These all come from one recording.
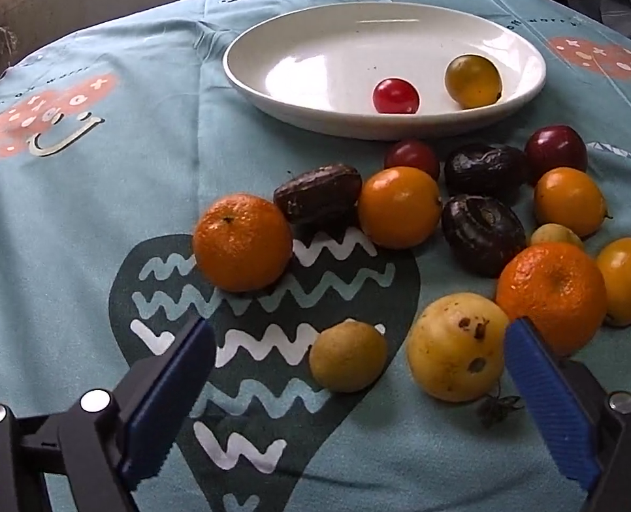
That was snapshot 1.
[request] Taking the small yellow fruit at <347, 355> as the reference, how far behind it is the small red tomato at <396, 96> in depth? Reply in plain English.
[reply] Roughly 9.6 centimetres.
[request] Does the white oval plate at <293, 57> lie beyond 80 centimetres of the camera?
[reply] no
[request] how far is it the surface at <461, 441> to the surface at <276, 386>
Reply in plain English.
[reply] I get 7.1 centimetres.
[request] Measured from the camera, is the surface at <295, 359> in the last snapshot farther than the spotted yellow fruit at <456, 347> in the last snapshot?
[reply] yes
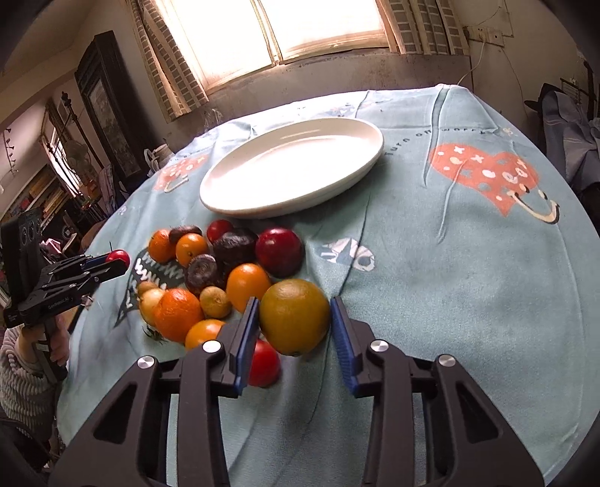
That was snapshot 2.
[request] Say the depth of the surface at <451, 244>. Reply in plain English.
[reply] 14.5 centimetres.
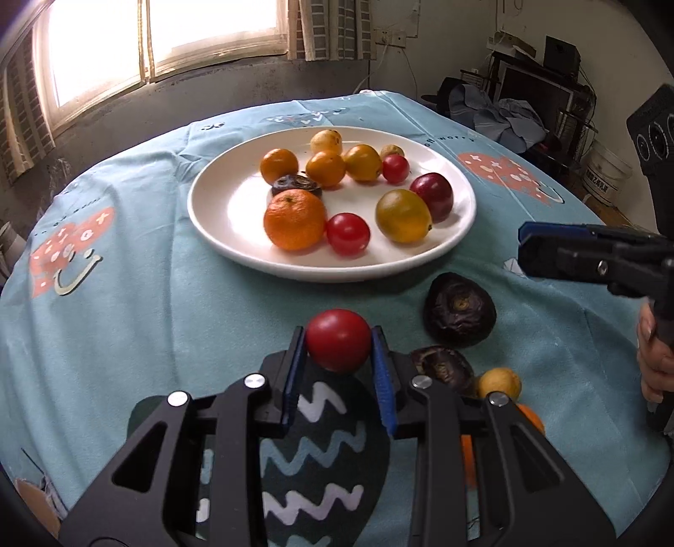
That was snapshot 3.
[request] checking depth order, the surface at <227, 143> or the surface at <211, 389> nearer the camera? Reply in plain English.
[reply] Closer: the surface at <211, 389>
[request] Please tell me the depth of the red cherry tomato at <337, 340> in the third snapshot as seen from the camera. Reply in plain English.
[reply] About 10.6 centimetres.
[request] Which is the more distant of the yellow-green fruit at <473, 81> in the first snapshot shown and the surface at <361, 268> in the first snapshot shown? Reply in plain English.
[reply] The yellow-green fruit at <473, 81> in the first snapshot shown is more distant.
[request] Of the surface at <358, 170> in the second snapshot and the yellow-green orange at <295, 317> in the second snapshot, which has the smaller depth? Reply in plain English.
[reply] The yellow-green orange at <295, 317> in the second snapshot, it seems.
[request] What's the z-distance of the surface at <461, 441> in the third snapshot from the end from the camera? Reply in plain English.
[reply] About 12.4 centimetres.
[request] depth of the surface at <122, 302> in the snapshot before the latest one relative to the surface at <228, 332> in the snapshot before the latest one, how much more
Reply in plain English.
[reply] Depth difference is 14.7 centimetres.
